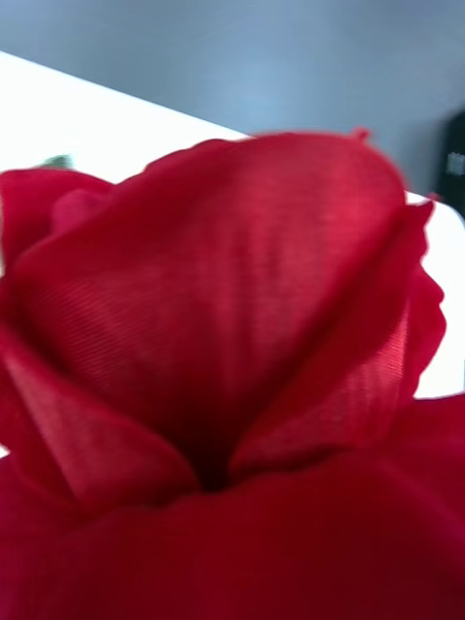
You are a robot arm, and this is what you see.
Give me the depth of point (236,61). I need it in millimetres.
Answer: 1307 mm or so.
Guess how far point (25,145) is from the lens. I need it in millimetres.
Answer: Maybe 306 mm.
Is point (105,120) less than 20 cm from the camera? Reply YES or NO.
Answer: NO
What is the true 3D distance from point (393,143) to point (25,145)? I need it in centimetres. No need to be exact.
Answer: Just about 158 cm.
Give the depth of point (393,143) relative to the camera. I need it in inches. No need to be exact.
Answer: It's roughly 60 in from the lens.
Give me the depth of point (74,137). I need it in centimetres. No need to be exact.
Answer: Maybe 32 cm.
